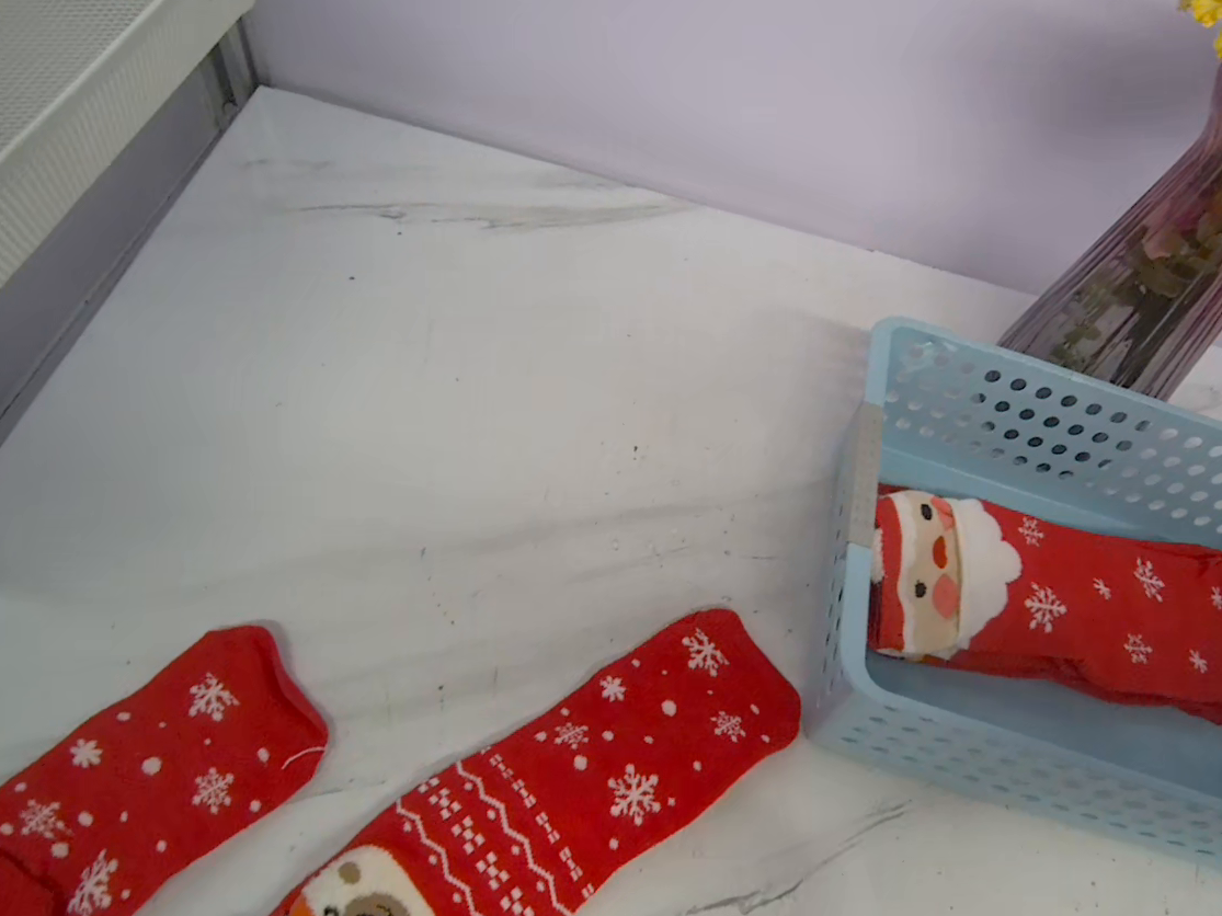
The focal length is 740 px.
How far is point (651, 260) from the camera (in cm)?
50.0
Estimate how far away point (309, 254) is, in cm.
44.6
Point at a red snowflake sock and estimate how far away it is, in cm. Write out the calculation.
Position in the image: (1003, 593)
Edges: (1055, 681), (1086, 533)
Size in the image = √((1086 - 1055)² + (681 - 533)²) = 151 px
Real size ≈ 7.9 cm
Depth = focal length × real size / size in the image = 740 × 7.9 / 151 = 38.7 cm
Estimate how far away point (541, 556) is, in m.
0.381
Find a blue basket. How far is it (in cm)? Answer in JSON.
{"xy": [1053, 433], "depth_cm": 42.4}
